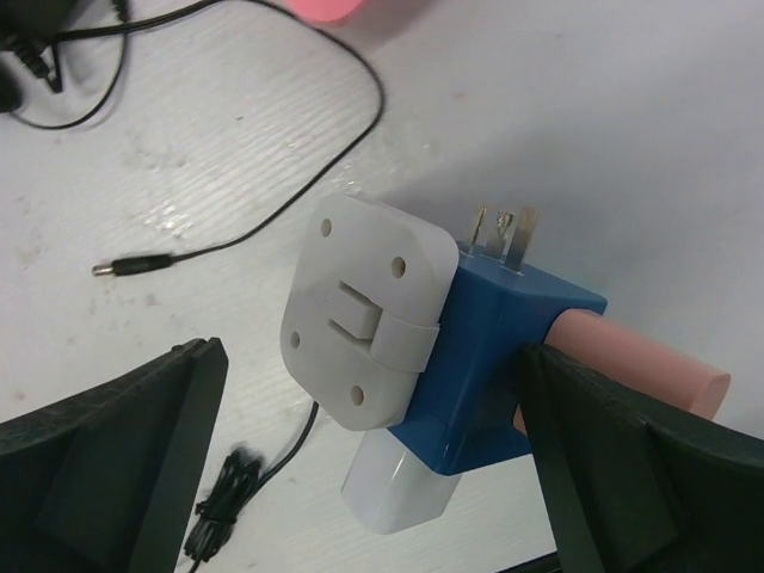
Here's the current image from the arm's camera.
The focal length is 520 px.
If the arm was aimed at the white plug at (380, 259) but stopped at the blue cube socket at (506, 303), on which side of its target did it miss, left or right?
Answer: right
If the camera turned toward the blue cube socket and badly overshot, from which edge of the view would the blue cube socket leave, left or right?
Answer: left
